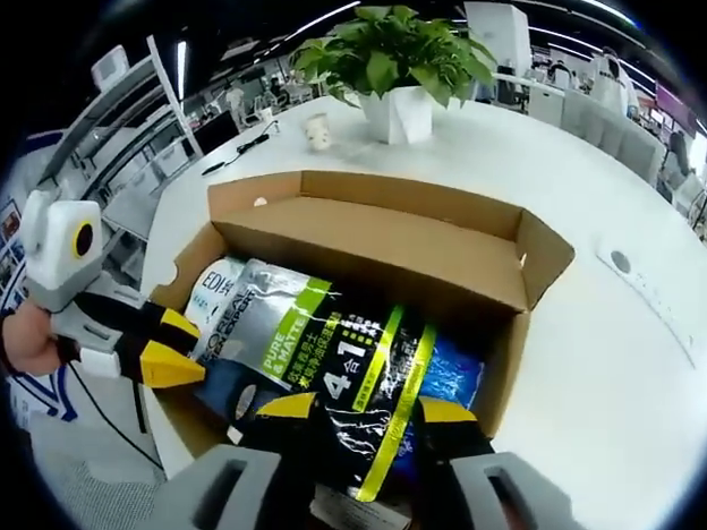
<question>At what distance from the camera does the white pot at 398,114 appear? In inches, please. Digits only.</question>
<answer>15.2</answer>
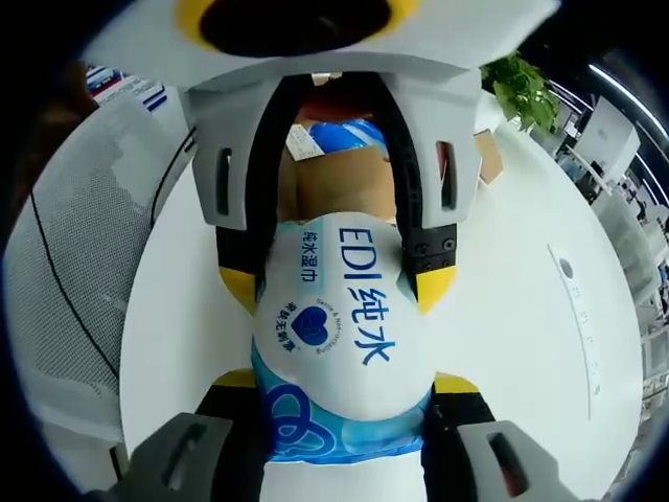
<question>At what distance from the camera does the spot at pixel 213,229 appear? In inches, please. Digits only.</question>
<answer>8.0</answer>
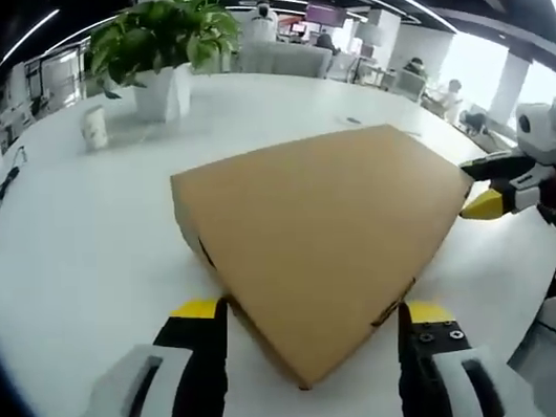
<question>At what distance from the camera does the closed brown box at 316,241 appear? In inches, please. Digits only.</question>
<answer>4.6</answer>
